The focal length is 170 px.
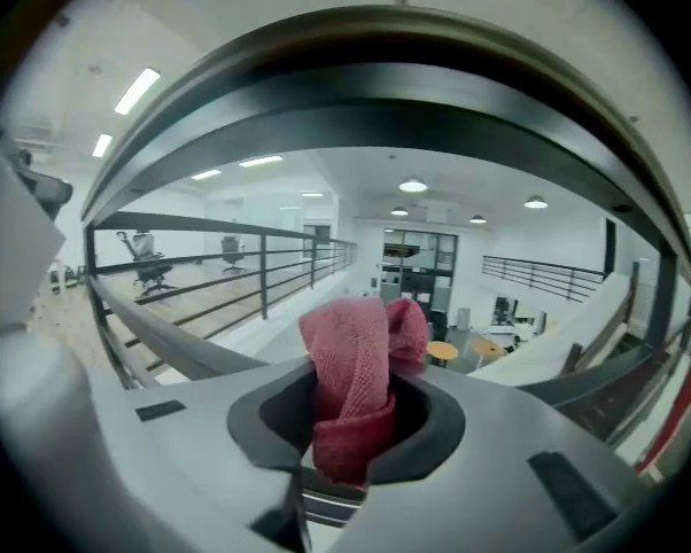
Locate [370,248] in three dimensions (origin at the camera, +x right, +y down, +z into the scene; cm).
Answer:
(116.4, -133.2, 806.2)

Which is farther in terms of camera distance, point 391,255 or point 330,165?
point 391,255

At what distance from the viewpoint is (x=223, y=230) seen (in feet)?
3.514

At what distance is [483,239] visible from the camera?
6.807 meters

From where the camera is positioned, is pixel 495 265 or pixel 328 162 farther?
pixel 495 265

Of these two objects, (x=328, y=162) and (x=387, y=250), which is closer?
(x=328, y=162)

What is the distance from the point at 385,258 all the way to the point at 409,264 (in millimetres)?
1222

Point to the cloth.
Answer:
[347,342]

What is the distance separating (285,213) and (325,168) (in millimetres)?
2903

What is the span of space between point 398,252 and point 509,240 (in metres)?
4.812

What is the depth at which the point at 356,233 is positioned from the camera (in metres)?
8.052

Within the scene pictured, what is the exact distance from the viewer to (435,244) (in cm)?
774.5

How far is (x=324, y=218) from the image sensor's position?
309.80 inches

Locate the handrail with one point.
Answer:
(408, 86)

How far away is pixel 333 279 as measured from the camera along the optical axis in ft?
13.247

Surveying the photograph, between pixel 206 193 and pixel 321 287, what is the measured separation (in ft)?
21.968

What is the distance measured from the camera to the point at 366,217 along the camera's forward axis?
7.636 m

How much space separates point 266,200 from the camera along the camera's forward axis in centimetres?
520.4

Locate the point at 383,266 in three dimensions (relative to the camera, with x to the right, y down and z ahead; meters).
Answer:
(1.887, -0.478, 8.369)
